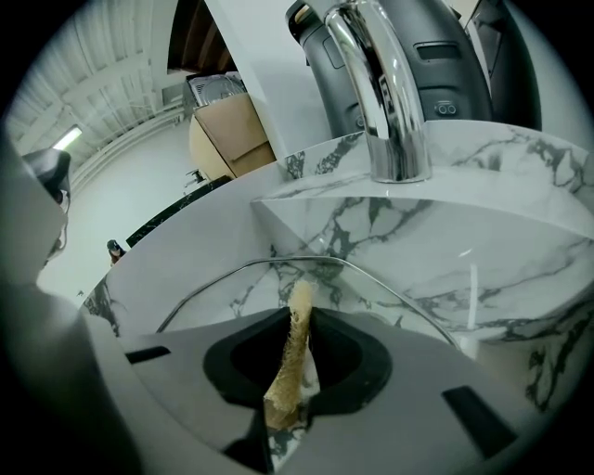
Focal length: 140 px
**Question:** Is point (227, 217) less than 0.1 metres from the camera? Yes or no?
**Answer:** no

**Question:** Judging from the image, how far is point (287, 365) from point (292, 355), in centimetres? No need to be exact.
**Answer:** 1

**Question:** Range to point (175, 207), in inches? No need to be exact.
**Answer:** 18

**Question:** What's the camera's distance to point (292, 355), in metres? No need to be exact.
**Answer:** 0.09

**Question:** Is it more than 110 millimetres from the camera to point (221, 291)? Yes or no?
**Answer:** yes

